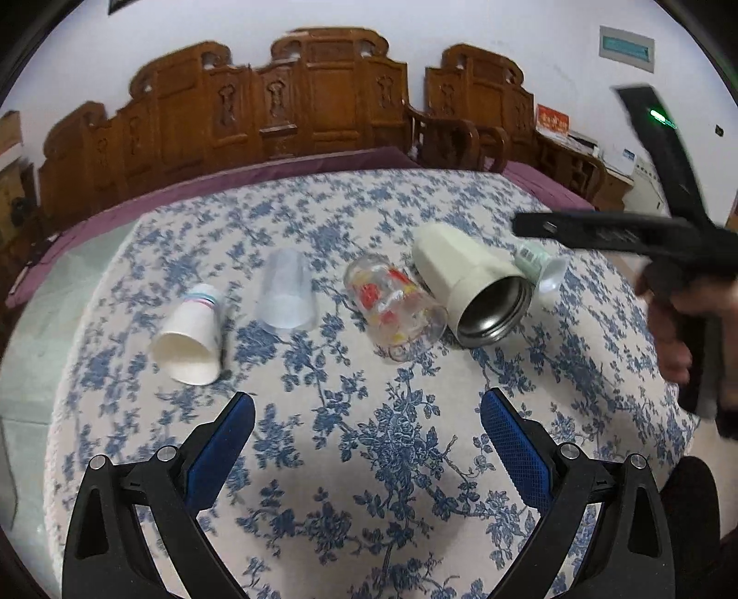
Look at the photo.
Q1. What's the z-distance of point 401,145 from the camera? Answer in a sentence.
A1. Its depth is about 1.168 m.

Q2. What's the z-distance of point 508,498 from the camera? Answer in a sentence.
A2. Its depth is about 0.175 m.

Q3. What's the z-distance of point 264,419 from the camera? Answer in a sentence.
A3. Its depth is about 0.219 m.

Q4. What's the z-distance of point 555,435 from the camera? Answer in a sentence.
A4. Its depth is about 0.210 m.

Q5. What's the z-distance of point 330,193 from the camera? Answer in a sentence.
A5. Its depth is about 0.528 m.

